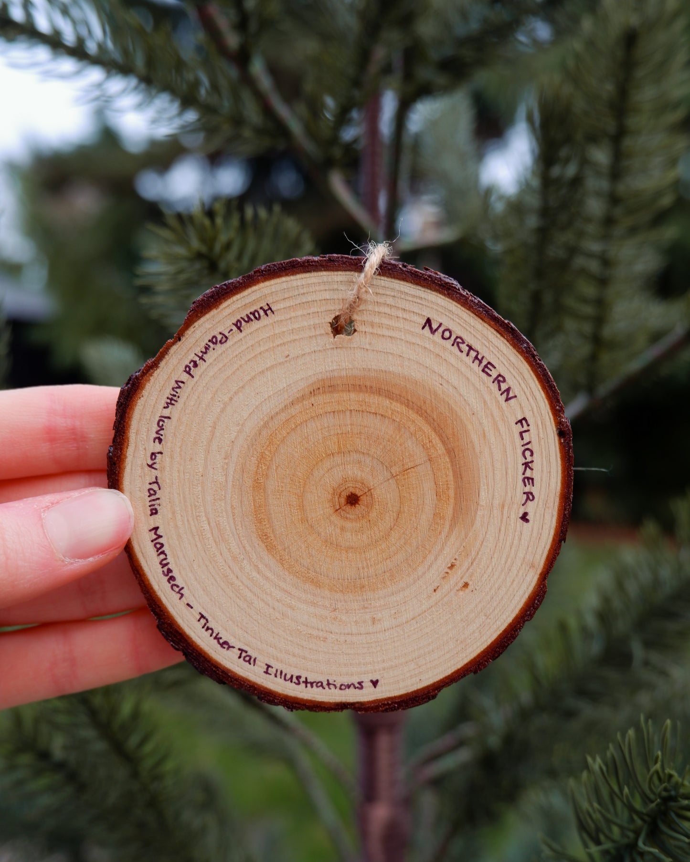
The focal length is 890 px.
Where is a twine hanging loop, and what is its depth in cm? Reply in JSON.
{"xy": [360, 290], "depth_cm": 14.6}
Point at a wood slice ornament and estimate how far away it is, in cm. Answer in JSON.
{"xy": [343, 482], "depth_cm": 15.5}
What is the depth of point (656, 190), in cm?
17.5
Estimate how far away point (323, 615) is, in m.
0.154
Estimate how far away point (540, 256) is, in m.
0.181
